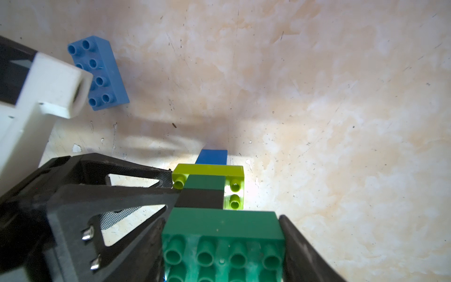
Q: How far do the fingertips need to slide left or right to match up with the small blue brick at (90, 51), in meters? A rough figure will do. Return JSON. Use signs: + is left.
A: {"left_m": 0.13}
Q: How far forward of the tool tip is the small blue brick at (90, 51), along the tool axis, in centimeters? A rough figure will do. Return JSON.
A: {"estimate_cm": 11}
